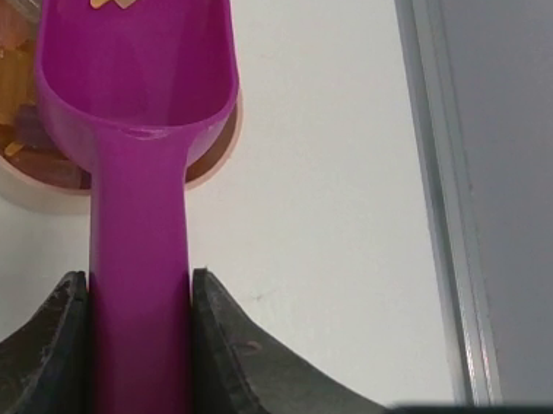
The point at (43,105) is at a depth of 15.9cm.
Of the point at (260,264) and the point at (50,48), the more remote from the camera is the point at (260,264).
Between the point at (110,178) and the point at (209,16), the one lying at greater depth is the point at (209,16).
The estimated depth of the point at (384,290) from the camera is 30.5cm.
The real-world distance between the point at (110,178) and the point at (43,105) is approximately 3.5cm.
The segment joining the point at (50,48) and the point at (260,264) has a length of 13.8cm.
